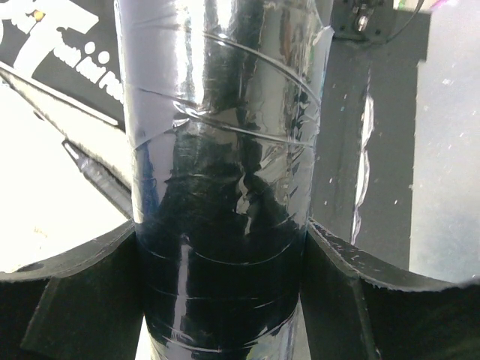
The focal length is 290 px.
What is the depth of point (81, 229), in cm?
31.6
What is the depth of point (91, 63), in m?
0.325
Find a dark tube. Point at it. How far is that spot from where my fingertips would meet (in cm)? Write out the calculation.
Where the fingertips would meet: at (227, 216), depth ≈ 14.9 cm
Dark tube: at (222, 75), depth ≈ 7.1 cm
Ahead = object depth − fingertip depth = 7.1 − 14.9 = -7.8 cm
Right of the fingertips ≈ 0.2 cm
Down from the fingertips ≈ -4.4 cm
Straight-line distance = √(ahead² + right² + down²) = √((-7.8)² + 0.2² + (-4.4)²) = 9.0 cm
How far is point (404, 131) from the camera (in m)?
0.310
